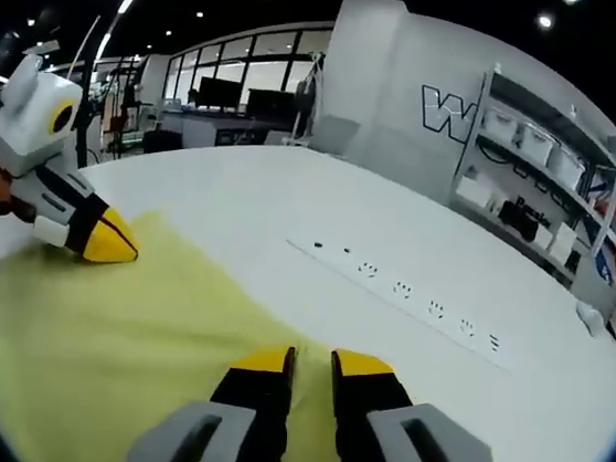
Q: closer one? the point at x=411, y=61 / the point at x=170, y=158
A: The point at x=170, y=158
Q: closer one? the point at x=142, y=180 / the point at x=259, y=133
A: The point at x=142, y=180
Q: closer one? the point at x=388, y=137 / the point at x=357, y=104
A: The point at x=388, y=137
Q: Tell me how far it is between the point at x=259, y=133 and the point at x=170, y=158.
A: Approx. 180.2cm
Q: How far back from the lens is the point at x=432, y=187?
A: Approx. 97.7cm
